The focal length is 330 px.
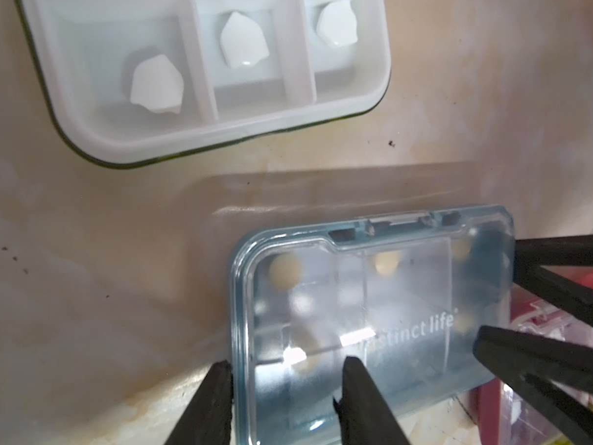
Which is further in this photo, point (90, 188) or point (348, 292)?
point (348, 292)

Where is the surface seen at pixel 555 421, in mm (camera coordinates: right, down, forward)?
(85, 61, 118)

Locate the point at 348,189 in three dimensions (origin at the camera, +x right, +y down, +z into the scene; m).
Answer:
(0.018, -0.011, 0.118)

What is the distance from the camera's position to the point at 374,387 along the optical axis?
8.6cm

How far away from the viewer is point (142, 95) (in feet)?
0.260

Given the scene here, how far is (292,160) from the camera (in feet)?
0.350

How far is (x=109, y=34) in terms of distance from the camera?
77 mm

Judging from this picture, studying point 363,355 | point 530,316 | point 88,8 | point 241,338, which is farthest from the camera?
point 530,316

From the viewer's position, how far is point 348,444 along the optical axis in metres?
0.091

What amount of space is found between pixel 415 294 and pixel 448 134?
0.062 meters

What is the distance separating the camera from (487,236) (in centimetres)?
13.2

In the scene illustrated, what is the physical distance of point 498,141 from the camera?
15.0cm

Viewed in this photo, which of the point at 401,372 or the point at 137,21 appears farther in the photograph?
the point at 401,372

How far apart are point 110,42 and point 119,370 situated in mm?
83

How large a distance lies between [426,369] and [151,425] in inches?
3.70

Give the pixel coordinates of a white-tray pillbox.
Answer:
(204,38)

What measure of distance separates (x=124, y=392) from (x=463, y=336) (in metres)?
0.119

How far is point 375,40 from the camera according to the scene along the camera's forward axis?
100 mm
